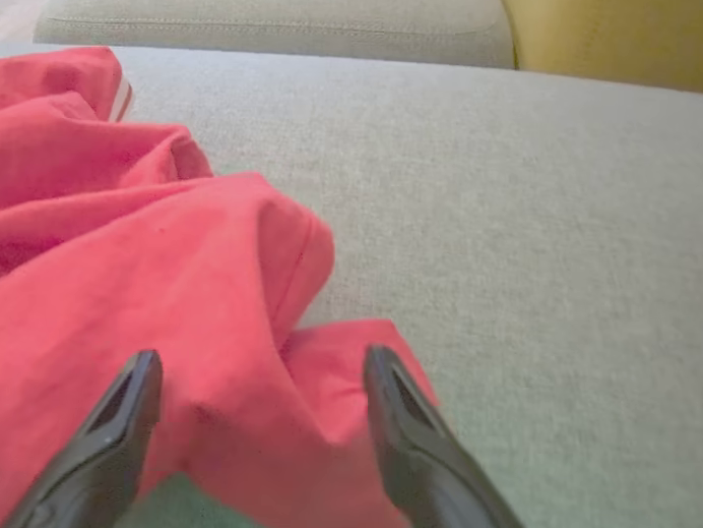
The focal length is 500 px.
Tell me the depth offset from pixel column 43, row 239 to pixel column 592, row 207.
How much farther pixel column 592, row 207 is than pixel column 43, row 239 from the camera: 12.2 centimeters.

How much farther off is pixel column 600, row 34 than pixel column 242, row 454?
With pixel column 242, row 454 set to zero depth, pixel column 600, row 34 sits at 41.4 centimeters.

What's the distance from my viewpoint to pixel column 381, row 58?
From the viewpoint of this photo, pixel column 381, row 58 is 56.0 centimeters away.

